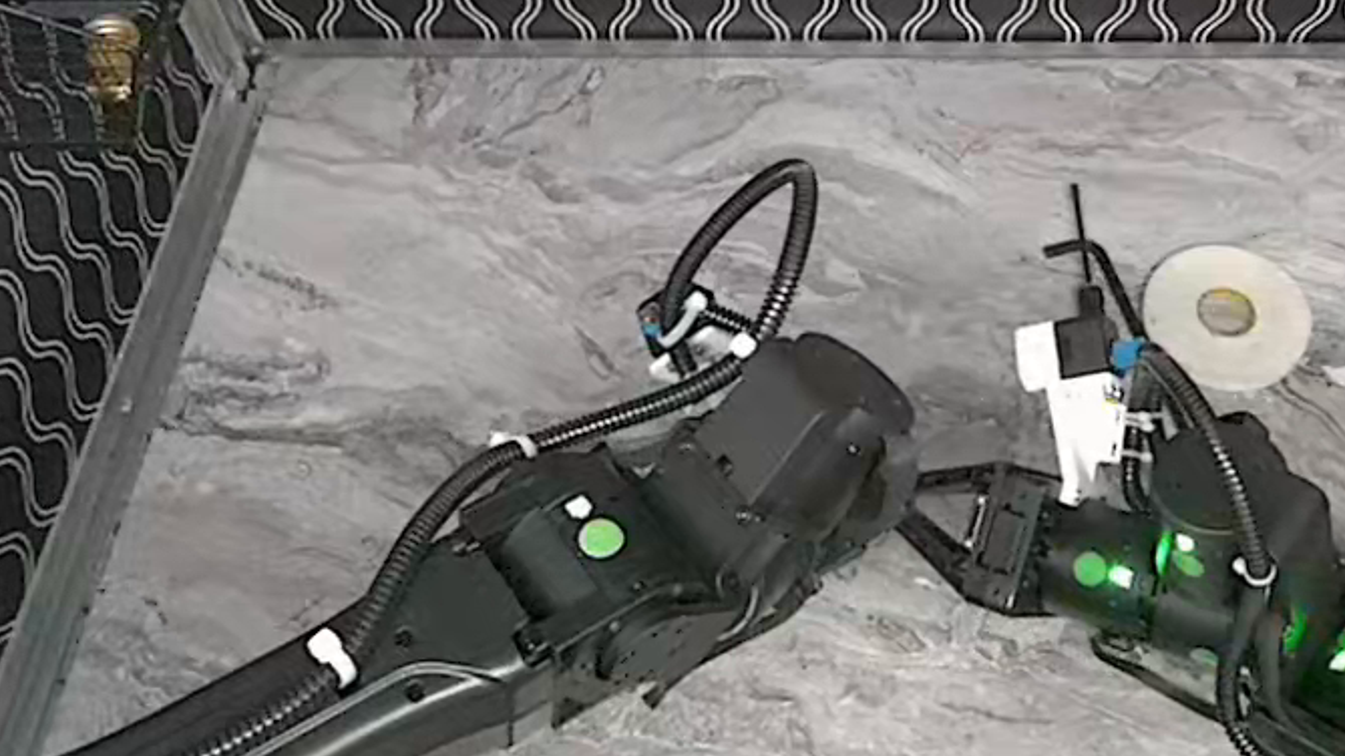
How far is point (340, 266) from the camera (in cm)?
109.6
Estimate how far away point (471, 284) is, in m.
1.085
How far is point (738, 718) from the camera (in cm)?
88.9
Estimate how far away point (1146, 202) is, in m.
1.129
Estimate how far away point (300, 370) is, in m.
1.034
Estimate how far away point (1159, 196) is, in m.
1.133
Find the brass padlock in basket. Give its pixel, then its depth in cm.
(113, 39), 82.4 cm
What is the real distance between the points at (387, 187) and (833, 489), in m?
0.683
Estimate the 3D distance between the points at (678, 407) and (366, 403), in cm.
52.5
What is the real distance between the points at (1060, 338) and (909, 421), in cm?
16.6
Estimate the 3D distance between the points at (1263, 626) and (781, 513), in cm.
20.6
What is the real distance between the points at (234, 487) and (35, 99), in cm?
28.4
